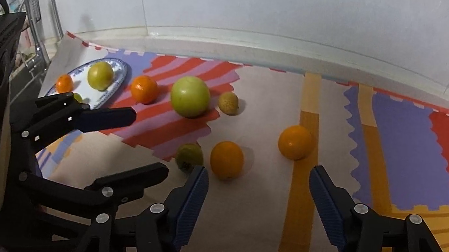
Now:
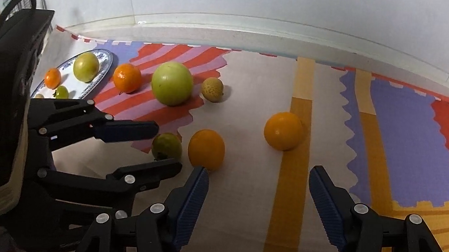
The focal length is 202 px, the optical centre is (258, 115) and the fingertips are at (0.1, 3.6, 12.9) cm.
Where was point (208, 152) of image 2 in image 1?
[228, 161]
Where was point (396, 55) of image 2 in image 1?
[396, 70]
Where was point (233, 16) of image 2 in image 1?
[244, 32]
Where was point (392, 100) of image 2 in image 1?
[392, 113]
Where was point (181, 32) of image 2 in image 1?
[194, 46]
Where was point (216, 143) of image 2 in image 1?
[235, 153]
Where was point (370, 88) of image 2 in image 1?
[371, 101]
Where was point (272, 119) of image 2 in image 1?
[286, 132]
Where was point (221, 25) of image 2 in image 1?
[233, 40]
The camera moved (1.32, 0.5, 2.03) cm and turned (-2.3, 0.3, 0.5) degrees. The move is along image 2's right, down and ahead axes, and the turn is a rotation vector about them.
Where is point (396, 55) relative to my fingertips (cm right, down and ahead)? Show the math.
In image 1: (396, 70)
Lens distortion: too large to triangulate
Depth by eye ≈ 24.3 cm
Right of the camera ≈ 20.9 cm
Down from the camera ≈ -9.1 cm
Offset = (right, down, depth) - fingertips = (20.9, -9.1, 24.3) - (0.1, 3.6, 12.9) = (20.8, -12.7, 11.4) cm
Would closing now pinch that exact spot? no
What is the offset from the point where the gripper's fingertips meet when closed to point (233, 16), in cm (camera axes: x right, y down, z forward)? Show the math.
In image 1: (244, 32)
Lens distortion: too large to triangulate
Depth by eye ≈ 27.1 cm
Right of the camera ≈ -3.8 cm
Down from the camera ≈ -14.7 cm
Offset = (right, down, depth) - fingertips = (-3.8, -14.7, 27.1) - (0.1, 3.6, 12.9) = (-3.9, -18.3, 14.2) cm
Would closing now pinch that exact spot? no
